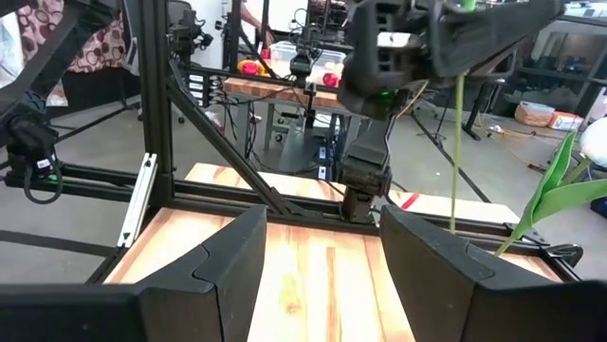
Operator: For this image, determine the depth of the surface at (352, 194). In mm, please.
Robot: Depth: 564 mm.
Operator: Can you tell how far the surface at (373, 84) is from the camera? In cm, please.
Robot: The depth is 23.7 cm.
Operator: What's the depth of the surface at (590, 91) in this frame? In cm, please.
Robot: About 436.4 cm from the camera.
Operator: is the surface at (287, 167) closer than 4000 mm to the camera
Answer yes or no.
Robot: Yes.
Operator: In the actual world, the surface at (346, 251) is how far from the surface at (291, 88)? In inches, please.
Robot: Straight line: 44.3 in.
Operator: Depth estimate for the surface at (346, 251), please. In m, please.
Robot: I'd estimate 0.534 m.
